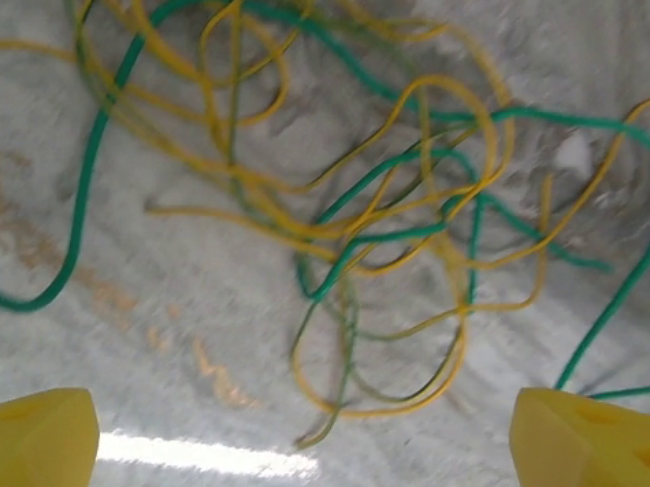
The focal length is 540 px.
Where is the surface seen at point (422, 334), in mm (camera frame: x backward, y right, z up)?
(-205, 36, -34)

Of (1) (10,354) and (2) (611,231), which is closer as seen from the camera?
(1) (10,354)

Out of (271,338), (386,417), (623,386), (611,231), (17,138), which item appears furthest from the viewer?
(623,386)

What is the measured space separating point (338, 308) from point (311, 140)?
0.058 meters

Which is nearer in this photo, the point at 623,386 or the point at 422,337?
the point at 422,337

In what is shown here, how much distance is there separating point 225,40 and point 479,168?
0.106 m

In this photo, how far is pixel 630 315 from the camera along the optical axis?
0.849ft

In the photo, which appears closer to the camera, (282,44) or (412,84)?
(282,44)

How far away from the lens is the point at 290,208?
173 mm

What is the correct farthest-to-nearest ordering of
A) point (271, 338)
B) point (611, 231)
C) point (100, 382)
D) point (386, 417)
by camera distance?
point (611, 231)
point (386, 417)
point (271, 338)
point (100, 382)

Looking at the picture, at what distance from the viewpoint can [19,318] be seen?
0.143 m

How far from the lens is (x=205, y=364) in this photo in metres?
0.169

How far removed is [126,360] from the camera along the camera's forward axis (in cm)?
15.7

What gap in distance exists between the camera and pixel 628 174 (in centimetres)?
24.4

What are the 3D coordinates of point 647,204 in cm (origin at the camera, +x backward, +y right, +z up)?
(-25.2, 14.8, 1.8)

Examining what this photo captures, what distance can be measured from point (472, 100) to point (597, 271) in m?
0.103

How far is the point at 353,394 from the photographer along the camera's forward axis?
196 millimetres

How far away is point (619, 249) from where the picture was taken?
0.248 metres

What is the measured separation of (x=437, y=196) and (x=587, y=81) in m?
0.088

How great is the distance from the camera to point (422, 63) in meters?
0.187

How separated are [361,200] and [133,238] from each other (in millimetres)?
76

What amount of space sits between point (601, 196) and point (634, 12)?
7.9cm

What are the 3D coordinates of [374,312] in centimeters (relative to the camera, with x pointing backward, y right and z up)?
(-19.4, 1.7, -2.4)
